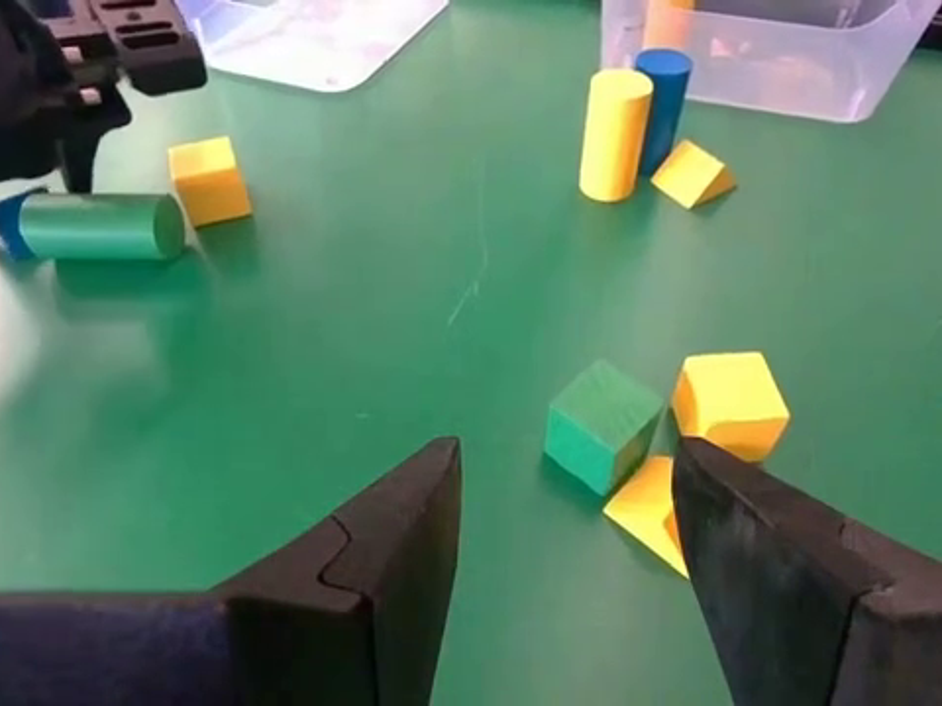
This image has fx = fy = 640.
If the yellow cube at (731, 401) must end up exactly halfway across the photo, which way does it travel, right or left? Left.
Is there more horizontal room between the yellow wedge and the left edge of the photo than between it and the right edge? Yes.
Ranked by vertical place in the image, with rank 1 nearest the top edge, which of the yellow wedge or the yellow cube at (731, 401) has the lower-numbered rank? The yellow cube.
